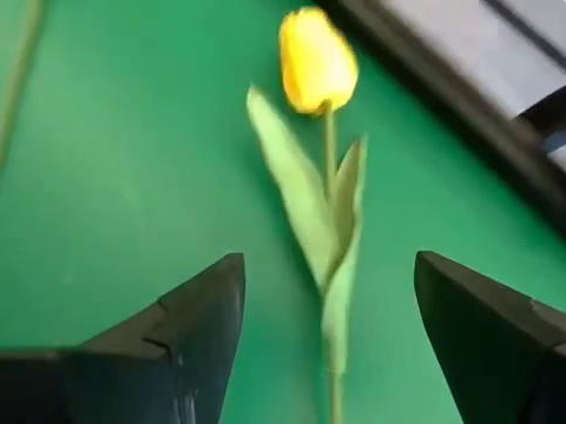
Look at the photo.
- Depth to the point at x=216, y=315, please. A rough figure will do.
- 8 cm.
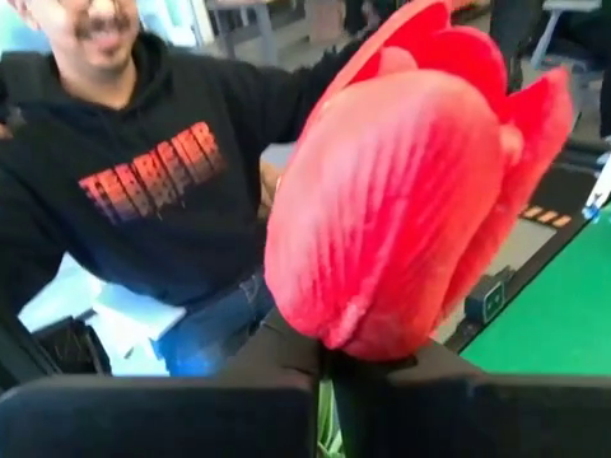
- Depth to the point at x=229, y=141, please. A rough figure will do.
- 68 cm.
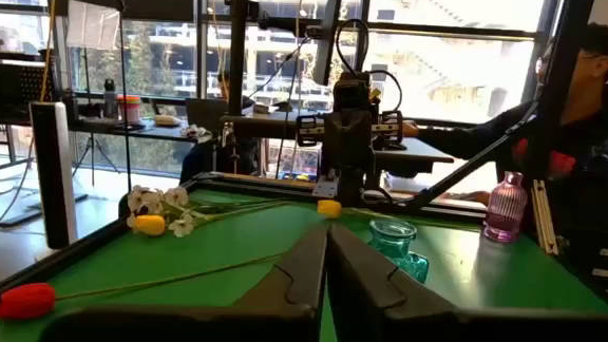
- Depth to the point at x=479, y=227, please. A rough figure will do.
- 72 cm.
